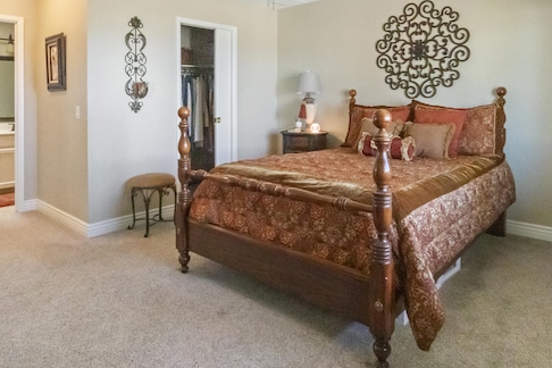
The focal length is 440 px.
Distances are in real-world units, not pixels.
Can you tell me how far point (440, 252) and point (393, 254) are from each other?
430mm

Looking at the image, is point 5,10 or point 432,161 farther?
point 5,10

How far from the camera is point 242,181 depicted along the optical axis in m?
2.61

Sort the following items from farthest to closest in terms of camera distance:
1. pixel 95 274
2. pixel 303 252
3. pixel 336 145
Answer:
pixel 336 145 > pixel 95 274 > pixel 303 252

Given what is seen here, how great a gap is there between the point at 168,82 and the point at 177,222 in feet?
6.17

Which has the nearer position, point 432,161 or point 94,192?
point 432,161

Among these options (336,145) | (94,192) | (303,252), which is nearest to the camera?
(303,252)

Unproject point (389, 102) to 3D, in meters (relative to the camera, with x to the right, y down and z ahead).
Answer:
(1.17, -0.84, 4.44)

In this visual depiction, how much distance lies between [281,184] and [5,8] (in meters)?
3.79

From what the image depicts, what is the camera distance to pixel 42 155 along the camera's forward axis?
479 centimetres

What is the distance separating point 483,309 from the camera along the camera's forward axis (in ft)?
8.10

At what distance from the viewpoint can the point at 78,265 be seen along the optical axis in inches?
130

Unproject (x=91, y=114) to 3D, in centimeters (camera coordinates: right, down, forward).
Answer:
(-159, -61, 389)

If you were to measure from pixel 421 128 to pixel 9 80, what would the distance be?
5.39 meters

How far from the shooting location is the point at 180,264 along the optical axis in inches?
127

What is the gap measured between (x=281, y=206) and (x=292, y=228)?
0.15 metres

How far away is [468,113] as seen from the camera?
3.69 meters

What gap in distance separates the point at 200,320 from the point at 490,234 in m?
2.71

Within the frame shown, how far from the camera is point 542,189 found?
3.59m

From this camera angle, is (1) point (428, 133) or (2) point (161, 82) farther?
(2) point (161, 82)

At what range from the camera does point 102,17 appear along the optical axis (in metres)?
3.85

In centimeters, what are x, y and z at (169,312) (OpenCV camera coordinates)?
(-59, 73, 253)

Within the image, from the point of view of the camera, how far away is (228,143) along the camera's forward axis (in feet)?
17.2
